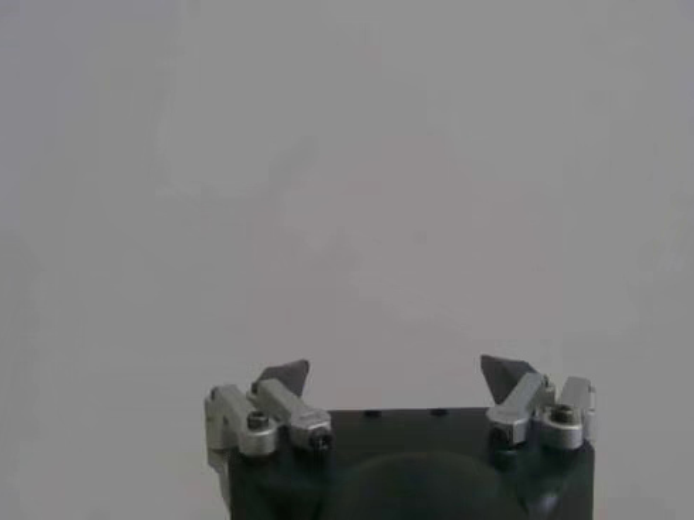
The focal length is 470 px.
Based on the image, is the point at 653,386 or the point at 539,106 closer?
the point at 653,386

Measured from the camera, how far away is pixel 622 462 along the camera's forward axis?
14.01 inches

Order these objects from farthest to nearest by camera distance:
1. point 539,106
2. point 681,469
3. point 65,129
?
point 65,129
point 539,106
point 681,469

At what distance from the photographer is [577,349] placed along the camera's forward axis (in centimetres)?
38.2

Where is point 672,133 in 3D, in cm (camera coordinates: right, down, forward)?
(30.5, -11.9, 41.2)

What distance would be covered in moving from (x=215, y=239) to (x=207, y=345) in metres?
0.103

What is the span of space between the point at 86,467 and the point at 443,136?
47.0 centimetres

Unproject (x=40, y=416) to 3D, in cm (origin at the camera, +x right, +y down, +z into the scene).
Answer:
(-29.4, 15.1, 46.8)

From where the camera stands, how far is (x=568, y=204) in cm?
41.4

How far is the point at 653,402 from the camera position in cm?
36.1

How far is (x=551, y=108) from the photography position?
44.6 cm

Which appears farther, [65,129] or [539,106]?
[65,129]

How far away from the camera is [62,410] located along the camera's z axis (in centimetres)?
46.6

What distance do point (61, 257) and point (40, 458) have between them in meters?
0.193

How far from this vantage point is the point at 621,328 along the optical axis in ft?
1.238

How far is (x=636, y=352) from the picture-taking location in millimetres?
371

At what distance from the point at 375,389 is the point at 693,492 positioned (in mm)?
270

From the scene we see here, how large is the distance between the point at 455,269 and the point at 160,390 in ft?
0.999

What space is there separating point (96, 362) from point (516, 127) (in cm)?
46.9

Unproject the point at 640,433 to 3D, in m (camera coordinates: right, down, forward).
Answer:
(0.241, 0.142, 0.358)

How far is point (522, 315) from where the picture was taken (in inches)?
15.63

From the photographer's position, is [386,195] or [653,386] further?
[386,195]

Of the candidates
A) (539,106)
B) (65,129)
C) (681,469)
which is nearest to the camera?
(681,469)
